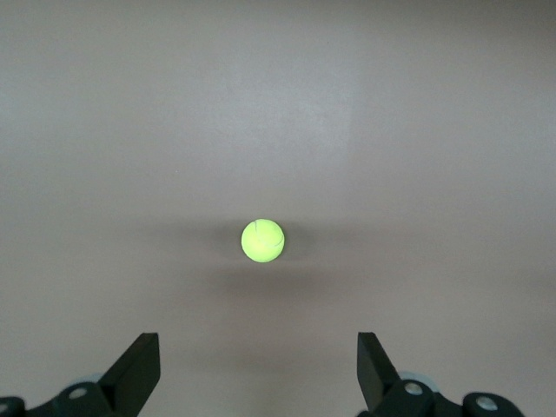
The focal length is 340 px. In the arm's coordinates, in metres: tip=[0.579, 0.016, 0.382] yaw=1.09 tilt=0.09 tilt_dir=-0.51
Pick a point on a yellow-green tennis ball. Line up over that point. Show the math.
Yellow-green tennis ball: pixel (263, 234)
Going straight down, the gripper lands at: (274, 209)
Offset right in the picture ≈ -0.014 m
Offset up in the picture ≈ -0.021 m
Picture right, in the arm's axes = (cos(yaw), sin(yaw)) = (cos(1.09), sin(1.09)) = (0.462, 0.887)
Picture up, in the arm's axes = (-sin(yaw), cos(yaw)) = (-0.887, 0.462)
Move = offset right * picture right + offset up * picture up = -0.014 * (0.462, 0.887) + (-0.021) * (-0.887, 0.462) = (0.012, -0.022) m
New position = tip + move = (0.579, 0.016) + (0.012, -0.022) = (0.591, -0.006) m
Distance to move = sqrt(0.012^2 + (-0.022)^2) = 0.025 m
Already lined up (within 0.02 m)? 0.025 >= 0.02, so no
